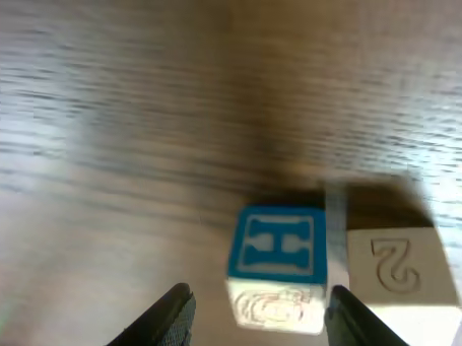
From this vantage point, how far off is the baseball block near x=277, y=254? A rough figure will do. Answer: ~10 centimetres
